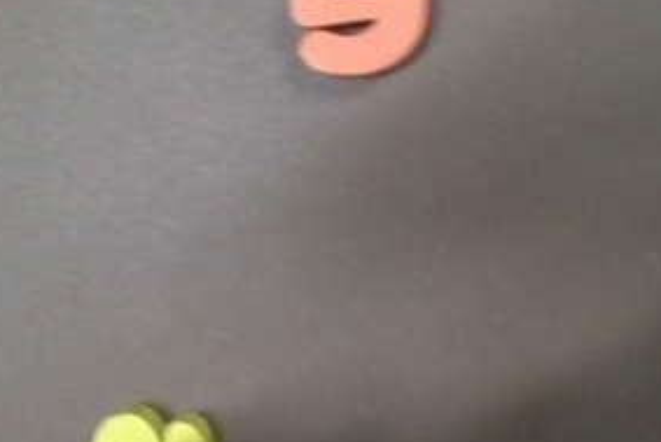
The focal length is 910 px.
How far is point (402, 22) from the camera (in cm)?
17.1
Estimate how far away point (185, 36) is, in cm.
18.5
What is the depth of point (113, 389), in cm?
19.6
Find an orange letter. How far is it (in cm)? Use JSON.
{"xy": [393, 10], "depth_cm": 17.1}
